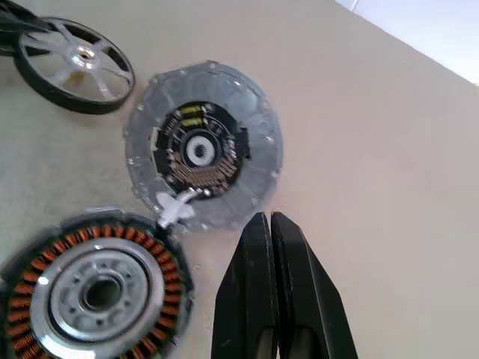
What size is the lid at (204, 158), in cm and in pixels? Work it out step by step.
Real size: about 8.2 cm
Edge pixels: (194, 65), (213, 228)
Size in the image = sqrt((213 - 194)^2 + (228 - 65)^2) = 164 px
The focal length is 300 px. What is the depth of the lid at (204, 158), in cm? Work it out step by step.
Depth = focal length * real size / size in the image = 300 * 8.2 / 164 = 15.0 cm
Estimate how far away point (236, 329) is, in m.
0.060
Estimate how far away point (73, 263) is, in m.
0.140
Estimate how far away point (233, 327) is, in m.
0.061
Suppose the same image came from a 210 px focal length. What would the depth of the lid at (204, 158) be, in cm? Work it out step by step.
Depth = focal length * real size / size in the image = 210 * 8.2 / 164 = 10.5 cm
